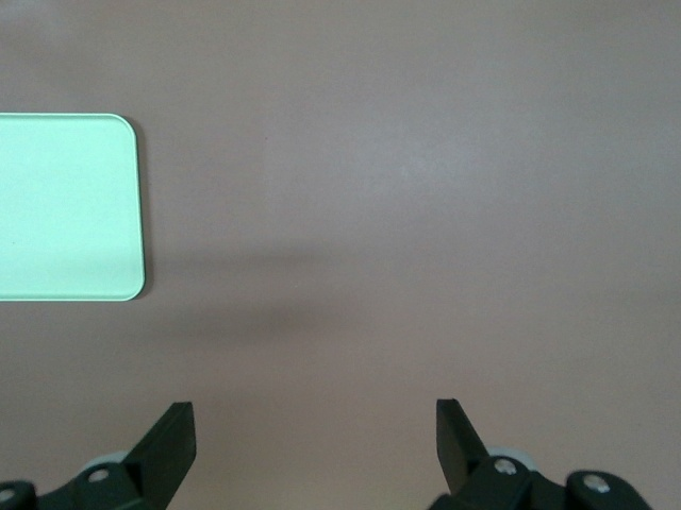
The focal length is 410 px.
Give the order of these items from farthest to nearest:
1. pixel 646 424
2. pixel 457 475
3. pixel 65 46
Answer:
pixel 646 424 > pixel 65 46 > pixel 457 475

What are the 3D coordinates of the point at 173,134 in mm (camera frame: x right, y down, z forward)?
(-238, -172, 575)

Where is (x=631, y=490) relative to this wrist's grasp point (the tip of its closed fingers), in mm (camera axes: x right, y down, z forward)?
(77, -6, -70)

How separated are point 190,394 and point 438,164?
50.5 cm

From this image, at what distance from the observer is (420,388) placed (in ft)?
2.053

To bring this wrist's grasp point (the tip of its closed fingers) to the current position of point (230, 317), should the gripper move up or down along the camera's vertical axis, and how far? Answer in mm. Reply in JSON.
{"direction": "down", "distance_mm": 30}

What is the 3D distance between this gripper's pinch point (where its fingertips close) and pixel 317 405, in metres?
0.497

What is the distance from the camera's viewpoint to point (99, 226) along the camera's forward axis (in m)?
0.589

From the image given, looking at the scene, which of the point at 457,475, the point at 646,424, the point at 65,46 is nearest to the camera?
the point at 457,475

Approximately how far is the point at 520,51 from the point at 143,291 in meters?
0.635

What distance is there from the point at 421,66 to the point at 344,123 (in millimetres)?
131

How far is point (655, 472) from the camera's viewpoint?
25.39 inches

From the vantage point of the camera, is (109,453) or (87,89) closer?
(87,89)

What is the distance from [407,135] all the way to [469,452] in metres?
0.515

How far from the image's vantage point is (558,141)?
1.885 feet

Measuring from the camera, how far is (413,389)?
0.626 m

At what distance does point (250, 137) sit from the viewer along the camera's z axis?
576 mm

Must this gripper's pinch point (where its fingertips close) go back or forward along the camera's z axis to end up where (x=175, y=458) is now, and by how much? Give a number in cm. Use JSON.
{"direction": "back", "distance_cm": 3.2}

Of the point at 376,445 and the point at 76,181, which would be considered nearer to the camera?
the point at 76,181

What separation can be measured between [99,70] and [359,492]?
0.734 m

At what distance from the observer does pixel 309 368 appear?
0.622 meters

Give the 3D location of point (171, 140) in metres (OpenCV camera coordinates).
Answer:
(-0.241, -0.163, 0.576)

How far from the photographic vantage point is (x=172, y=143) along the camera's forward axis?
0.577 m

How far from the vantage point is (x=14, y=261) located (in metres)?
0.596

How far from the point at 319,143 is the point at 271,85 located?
0.337ft

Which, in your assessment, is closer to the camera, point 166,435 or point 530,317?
point 166,435

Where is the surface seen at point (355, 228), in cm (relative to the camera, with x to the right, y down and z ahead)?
(1.8, -4.0, 59.3)
